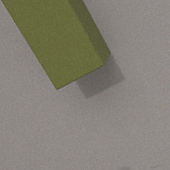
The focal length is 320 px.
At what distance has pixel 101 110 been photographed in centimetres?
28.0

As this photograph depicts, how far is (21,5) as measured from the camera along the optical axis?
0.21 m

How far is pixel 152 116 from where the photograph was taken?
0.27 m

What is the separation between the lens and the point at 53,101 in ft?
0.93

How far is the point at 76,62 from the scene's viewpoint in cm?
21.5
